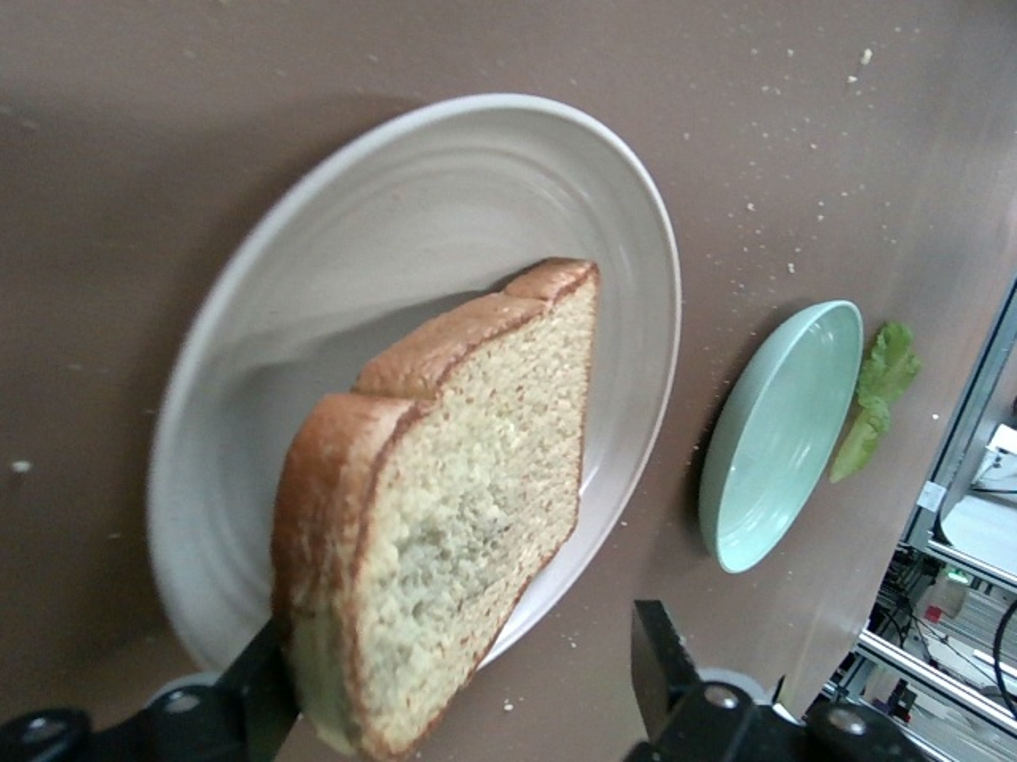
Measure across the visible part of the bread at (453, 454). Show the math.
Actual span ≈ 14.3 cm
Edges: (294, 684), (587, 263)
Span in pixels = √((587 − 294)² + (684 − 263)²) = 513 px
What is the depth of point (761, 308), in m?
0.375
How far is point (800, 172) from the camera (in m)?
0.349
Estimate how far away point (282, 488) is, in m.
0.121
